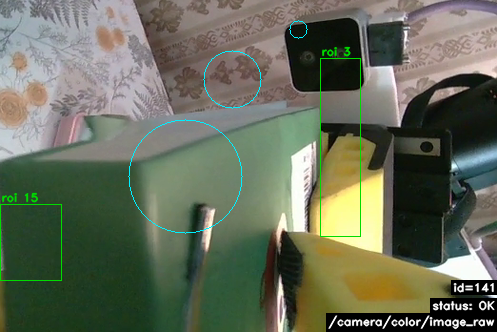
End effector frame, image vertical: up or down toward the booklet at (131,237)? Up
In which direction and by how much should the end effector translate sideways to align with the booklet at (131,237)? Left: 10 millimeters
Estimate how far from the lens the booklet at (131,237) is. 47 millimeters
